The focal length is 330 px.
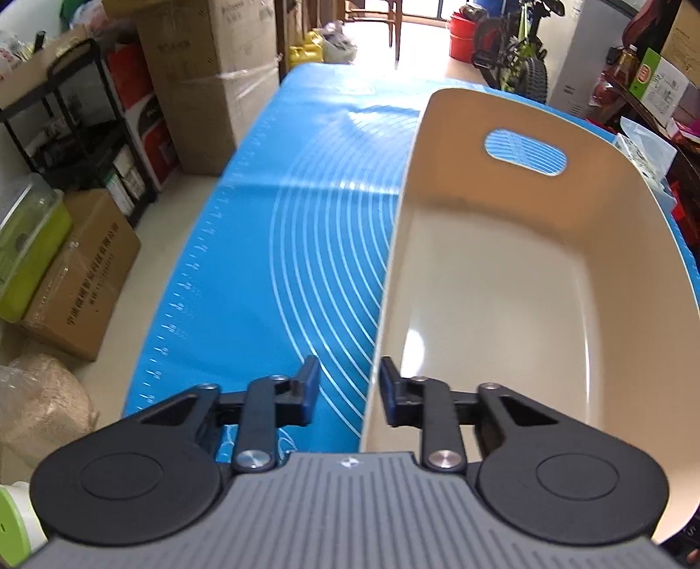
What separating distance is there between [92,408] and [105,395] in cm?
5.3

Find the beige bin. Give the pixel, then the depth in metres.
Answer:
(503, 272), 0.262 metres

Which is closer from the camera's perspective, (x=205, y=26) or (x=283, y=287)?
(x=283, y=287)

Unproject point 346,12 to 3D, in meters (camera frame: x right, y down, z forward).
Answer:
(-0.032, -1.556, 1.362)

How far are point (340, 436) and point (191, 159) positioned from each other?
3.381 ft

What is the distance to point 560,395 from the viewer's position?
0.675ft

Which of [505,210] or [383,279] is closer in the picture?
[383,279]

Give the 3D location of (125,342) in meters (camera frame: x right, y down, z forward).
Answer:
(-0.563, 0.137, 0.665)

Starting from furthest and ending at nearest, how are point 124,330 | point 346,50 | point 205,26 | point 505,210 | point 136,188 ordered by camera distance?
1. point 346,50
2. point 136,188
3. point 124,330
4. point 205,26
5. point 505,210

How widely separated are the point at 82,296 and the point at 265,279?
652 millimetres

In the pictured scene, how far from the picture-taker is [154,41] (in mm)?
544

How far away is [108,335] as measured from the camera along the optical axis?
67.1cm

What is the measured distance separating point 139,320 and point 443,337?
764mm

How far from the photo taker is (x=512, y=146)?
370 mm

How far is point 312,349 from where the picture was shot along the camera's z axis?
0.738 ft

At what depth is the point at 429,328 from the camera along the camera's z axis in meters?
0.232

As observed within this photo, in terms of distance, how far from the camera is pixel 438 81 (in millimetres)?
458

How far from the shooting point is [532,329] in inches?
9.22

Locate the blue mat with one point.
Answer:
[263,245]
